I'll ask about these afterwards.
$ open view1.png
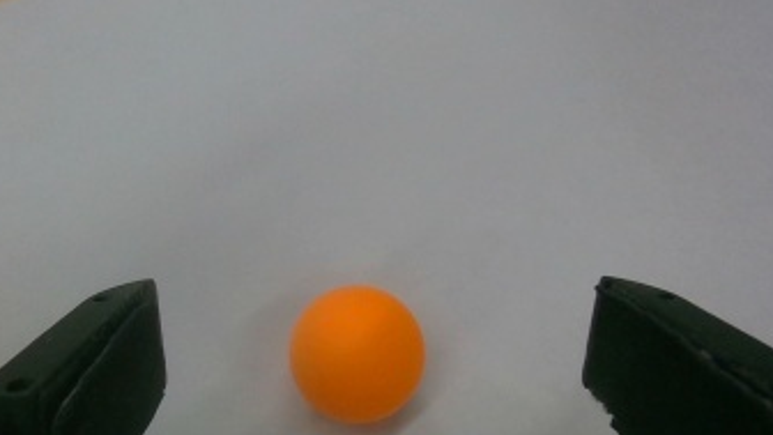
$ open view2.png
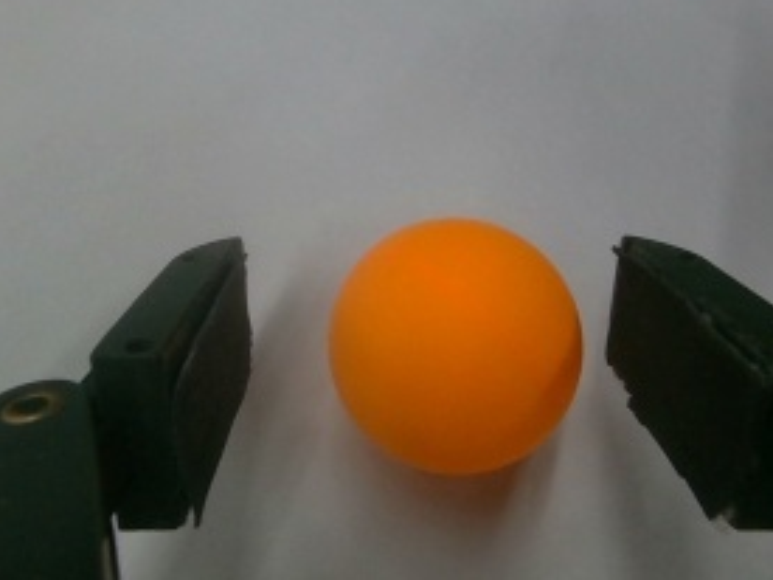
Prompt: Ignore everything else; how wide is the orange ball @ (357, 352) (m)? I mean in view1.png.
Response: 0.038

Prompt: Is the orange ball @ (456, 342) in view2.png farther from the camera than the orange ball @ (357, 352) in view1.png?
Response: No

